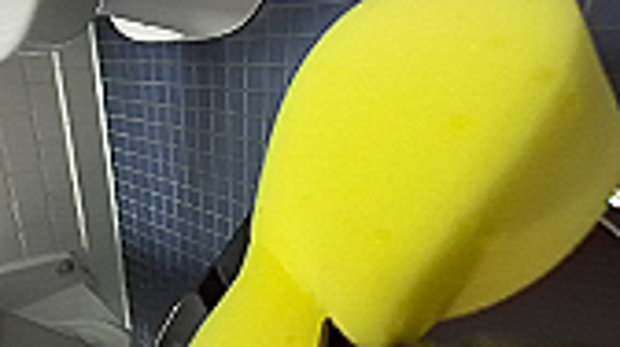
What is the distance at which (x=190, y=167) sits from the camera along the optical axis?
0.813m

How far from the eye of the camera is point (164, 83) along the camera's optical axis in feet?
2.620

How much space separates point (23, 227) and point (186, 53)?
678 mm

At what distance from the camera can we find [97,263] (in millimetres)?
1072

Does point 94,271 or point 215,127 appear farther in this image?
point 94,271

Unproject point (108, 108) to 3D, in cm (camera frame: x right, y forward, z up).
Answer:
(-57.2, 95.4, 20.1)

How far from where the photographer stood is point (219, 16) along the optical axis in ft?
2.045

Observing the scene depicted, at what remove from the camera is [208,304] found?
1.495ft

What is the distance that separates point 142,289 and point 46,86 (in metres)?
0.686

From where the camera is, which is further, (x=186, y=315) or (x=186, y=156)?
(x=186, y=156)

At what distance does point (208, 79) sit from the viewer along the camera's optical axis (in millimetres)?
717

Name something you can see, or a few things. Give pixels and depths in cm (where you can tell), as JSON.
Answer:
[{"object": "sponge", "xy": [415, 167]}, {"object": "blue mosaic floor", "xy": [175, 160], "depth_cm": 83.9}]

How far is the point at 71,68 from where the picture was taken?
0.903 metres

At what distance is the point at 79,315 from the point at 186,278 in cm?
30.6

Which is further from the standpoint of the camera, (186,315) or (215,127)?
(215,127)

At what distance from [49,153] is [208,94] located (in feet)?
1.781

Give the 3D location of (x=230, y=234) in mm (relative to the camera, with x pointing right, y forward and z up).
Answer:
(-172, 788, -142)

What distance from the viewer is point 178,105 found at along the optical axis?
0.787 m
